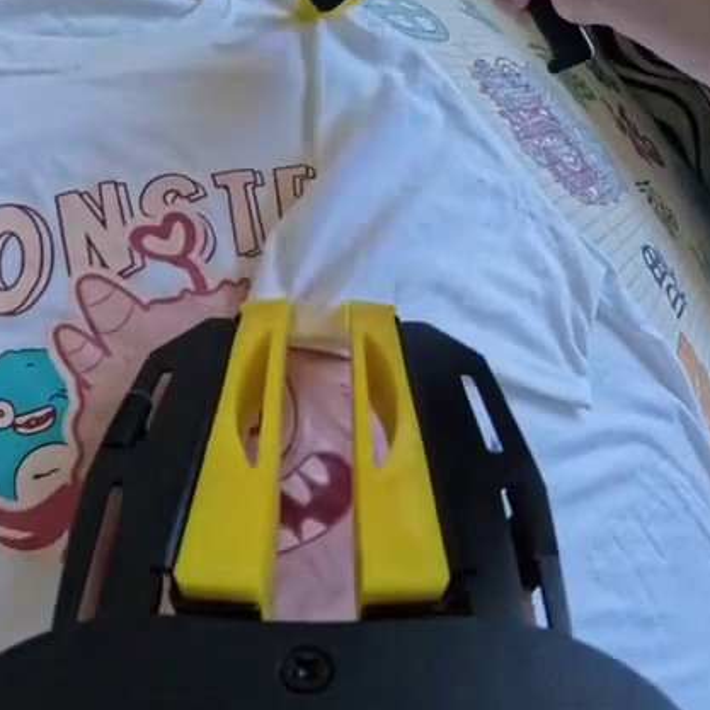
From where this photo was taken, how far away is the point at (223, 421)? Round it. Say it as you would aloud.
nine centimetres
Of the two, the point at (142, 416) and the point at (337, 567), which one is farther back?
the point at (337, 567)
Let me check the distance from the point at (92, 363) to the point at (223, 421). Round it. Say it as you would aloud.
five centimetres
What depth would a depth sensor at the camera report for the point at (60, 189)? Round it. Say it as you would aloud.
twelve centimetres
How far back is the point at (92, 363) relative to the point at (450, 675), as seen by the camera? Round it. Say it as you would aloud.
six centimetres
